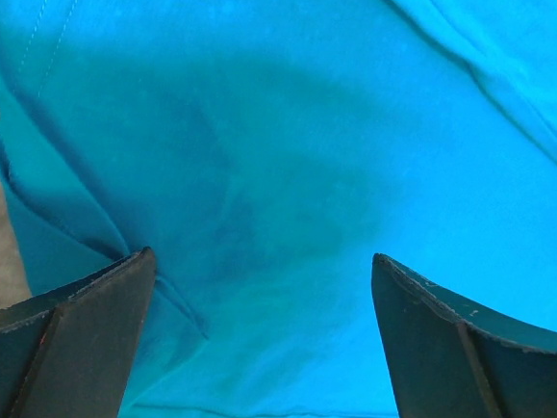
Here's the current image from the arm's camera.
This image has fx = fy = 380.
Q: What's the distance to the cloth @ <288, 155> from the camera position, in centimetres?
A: 16.2 cm from the camera.
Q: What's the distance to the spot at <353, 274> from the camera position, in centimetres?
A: 20.2 cm from the camera.
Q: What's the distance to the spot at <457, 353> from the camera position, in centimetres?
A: 7.7 cm from the camera.
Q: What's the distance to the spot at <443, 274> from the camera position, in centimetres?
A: 23.2 cm from the camera.
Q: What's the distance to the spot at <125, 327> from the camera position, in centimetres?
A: 12.0 cm from the camera.
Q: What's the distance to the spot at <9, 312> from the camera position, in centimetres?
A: 8.5 cm from the camera.
